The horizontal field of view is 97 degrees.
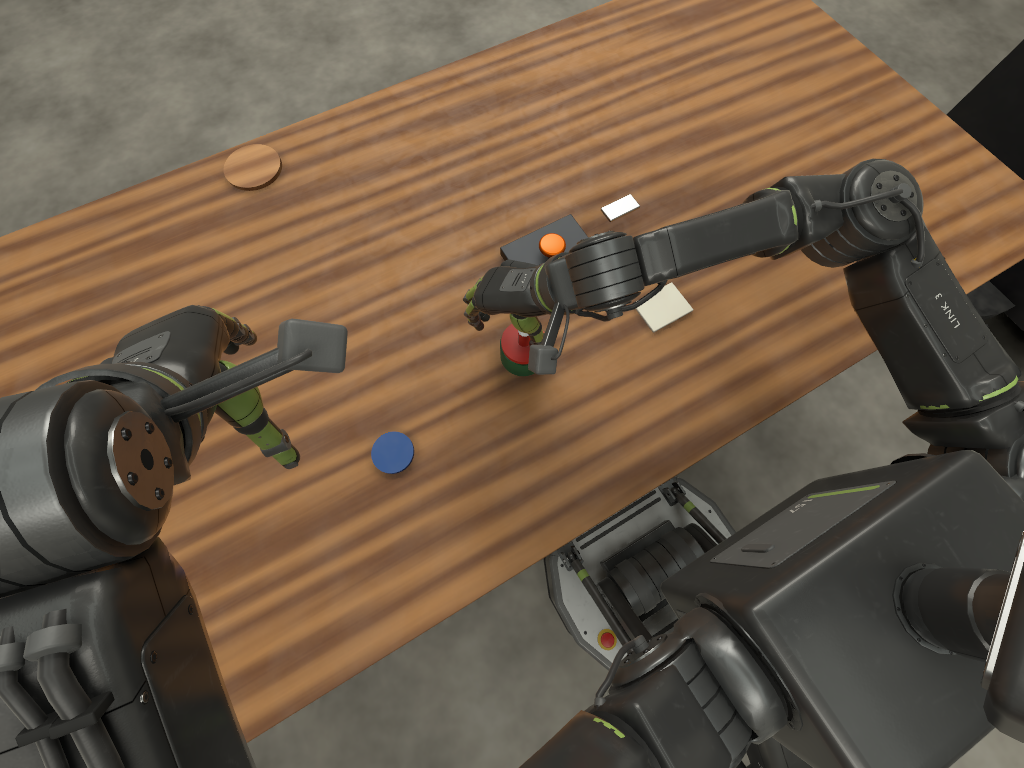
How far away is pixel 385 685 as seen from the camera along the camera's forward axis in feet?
4.22

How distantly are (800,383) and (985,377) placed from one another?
0.24 meters

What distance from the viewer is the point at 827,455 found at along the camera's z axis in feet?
4.98

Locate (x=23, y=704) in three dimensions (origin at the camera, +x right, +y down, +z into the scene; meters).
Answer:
(-0.144, 0.094, 0.133)

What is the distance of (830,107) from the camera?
2.907 ft

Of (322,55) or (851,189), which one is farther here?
(322,55)

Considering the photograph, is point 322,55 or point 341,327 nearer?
point 341,327

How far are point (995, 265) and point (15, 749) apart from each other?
1204 millimetres

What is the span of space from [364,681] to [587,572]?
743 millimetres

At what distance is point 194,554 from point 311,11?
8.797 ft

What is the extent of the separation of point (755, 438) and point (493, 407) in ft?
4.00

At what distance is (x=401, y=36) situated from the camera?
2169 mm

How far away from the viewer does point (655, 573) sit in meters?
1.05

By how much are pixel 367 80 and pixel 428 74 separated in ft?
4.87

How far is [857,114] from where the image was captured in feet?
2.89

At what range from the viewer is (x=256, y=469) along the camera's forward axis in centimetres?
64.3

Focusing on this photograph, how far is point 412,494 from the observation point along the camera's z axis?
634 millimetres

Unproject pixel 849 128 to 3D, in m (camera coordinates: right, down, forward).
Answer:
(0.650, -0.492, 0.868)

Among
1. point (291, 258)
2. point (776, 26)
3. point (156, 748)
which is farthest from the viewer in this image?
point (776, 26)

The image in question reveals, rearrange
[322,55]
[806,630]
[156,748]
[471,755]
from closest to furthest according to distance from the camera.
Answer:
[156,748] → [806,630] → [471,755] → [322,55]

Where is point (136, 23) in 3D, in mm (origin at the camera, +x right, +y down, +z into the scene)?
(-1817, -1744, 2181)

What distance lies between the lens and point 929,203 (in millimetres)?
811

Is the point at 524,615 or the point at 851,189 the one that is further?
the point at 524,615
